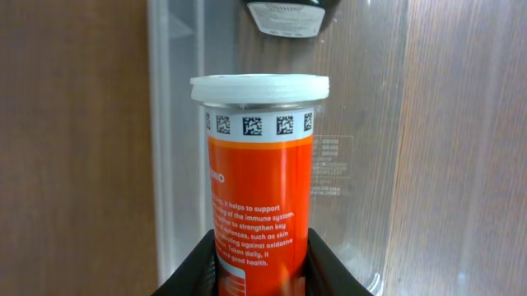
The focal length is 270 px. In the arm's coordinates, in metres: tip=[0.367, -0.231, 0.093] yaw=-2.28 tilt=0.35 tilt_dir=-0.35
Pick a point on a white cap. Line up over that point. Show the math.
White cap: pixel (249, 89)
Going straight down, the gripper lands at: (262, 242)
Offset right in the image ≈ 0.000 m
Offset up in the image ≈ 0.051 m
Image right, in the arm's axes = (cos(yaw), sin(yaw)) = (cos(-2.28), sin(-2.28)) = (-0.651, -0.759)
Image up, in the arm's axes = (-sin(yaw), cos(yaw)) = (0.759, -0.651)
Move = offset right × image right + offset up × image up = 0.000 × (-0.651, -0.759) + 0.051 × (0.759, -0.651) = (0.039, -0.033) m
Goal = tip + move = (0.367, -0.231) + (0.039, -0.033) = (0.406, -0.264) m
Length of the move = √(0.039² + (-0.033)²) = 0.051 m
Lined up before moving (within 0.02 m)? 0.051 ≥ 0.02, so no
